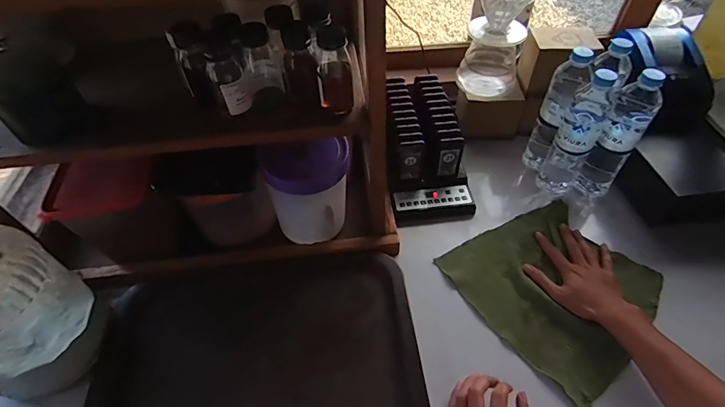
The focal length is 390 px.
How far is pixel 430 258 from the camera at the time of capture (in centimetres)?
63.3

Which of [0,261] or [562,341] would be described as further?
[562,341]

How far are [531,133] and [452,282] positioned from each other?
39.7cm

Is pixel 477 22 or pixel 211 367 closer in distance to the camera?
pixel 211 367

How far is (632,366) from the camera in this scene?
1.635 ft

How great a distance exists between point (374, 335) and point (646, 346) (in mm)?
350

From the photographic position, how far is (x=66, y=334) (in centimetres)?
52.8

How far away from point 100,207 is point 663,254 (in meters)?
0.886

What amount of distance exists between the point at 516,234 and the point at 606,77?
272 mm

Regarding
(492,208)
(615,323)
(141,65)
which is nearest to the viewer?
(615,323)

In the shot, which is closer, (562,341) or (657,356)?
(657,356)

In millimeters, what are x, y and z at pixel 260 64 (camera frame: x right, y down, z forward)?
(-115, -157, 446)

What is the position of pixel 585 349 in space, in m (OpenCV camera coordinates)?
(0.308, 0.201, 0.528)

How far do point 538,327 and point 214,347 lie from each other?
45.2 centimetres

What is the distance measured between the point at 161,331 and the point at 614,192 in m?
0.787

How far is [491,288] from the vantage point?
595mm

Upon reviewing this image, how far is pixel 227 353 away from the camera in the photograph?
20.74 inches

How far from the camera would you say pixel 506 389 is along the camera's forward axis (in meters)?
0.452

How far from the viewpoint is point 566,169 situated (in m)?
0.707

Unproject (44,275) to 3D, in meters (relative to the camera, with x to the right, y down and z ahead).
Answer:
(-0.371, 0.084, 0.470)

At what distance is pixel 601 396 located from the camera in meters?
0.494

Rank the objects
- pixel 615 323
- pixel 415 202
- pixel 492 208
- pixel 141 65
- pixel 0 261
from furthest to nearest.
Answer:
1. pixel 492 208
2. pixel 415 202
3. pixel 141 65
4. pixel 615 323
5. pixel 0 261

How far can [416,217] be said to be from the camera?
0.686m
